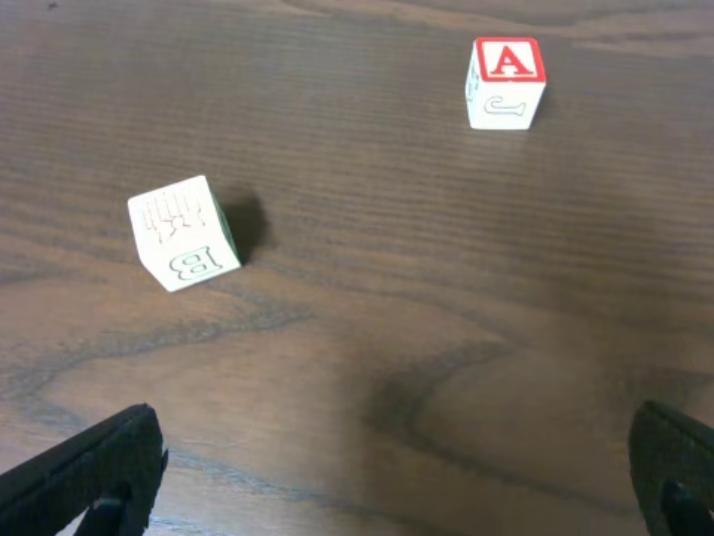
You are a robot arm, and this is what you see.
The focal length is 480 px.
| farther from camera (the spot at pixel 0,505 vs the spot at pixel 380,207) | spot at pixel 380,207 |
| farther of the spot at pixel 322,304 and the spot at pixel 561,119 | spot at pixel 561,119 |
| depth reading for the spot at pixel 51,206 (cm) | 22.6 |
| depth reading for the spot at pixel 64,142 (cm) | 24.3 |
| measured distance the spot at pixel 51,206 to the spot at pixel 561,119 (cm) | 24.6 |
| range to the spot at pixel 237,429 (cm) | 17.9 |
